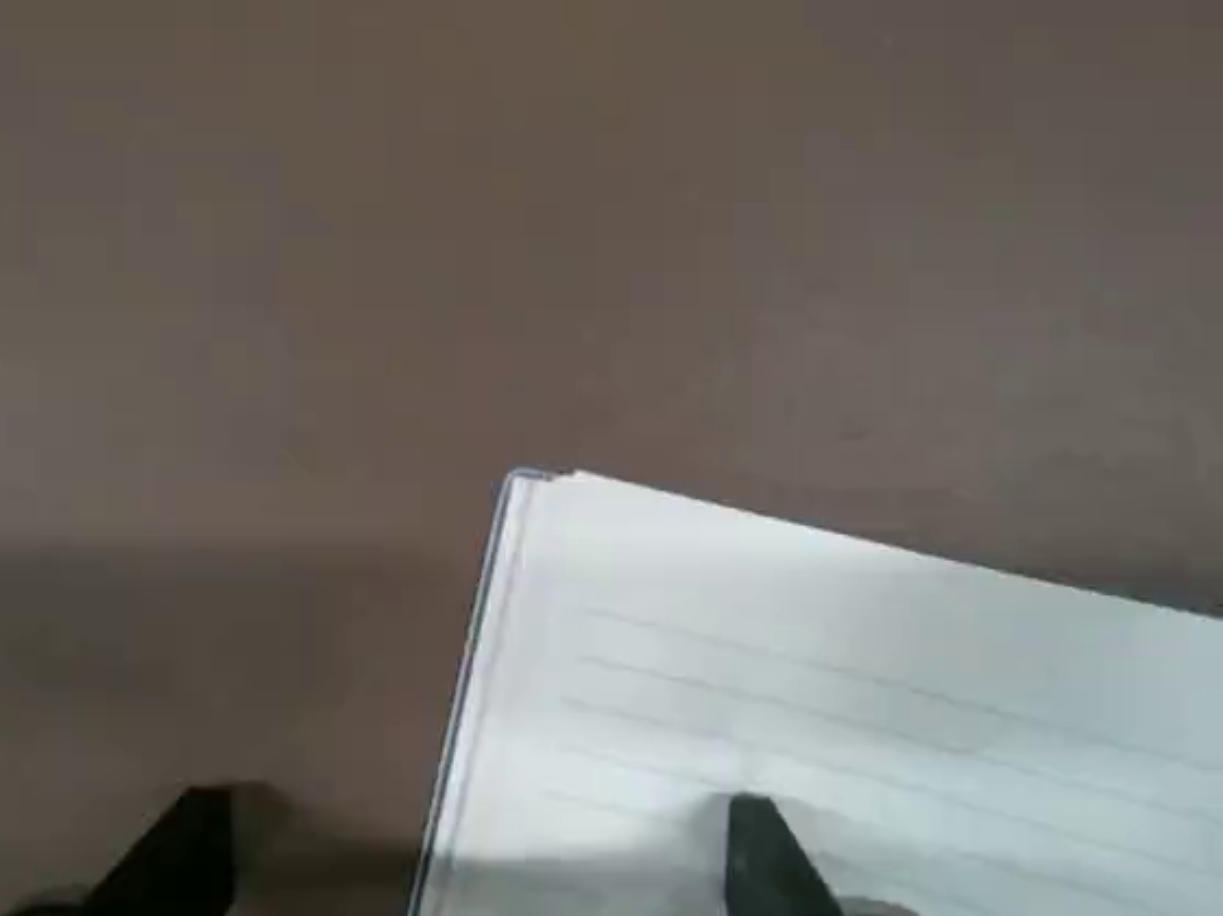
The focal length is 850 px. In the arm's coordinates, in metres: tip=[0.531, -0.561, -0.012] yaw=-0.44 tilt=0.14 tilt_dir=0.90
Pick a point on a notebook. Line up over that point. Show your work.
Notebook: pixel (988, 746)
Going straight down, the gripper lands at: (484, 803)
Gap right in the image ≈ 0.084 m
Gap up in the image ≈ 0.014 m
Image right, in the arm's axes = (cos(yaw), sin(yaw)) = (cos(-0.44), sin(-0.44)) = (0.905, -0.426)
Image up, in the arm's axes = (-sin(yaw), cos(yaw)) = (0.426, 0.905)
Move = gap right · image right + gap up · image up = 0.084 · (0.905, -0.426) + 0.014 · (0.426, 0.905) = (0.082, -0.023) m
Target = tip + move = (0.531, -0.561) + (0.082, -0.023) = (0.613, -0.584) m
Length of the move = √(0.082² + (-0.023)²) = 0.085 m
Lined up already (within 0.02 m)? 0.085 ≥ 0.02, so no
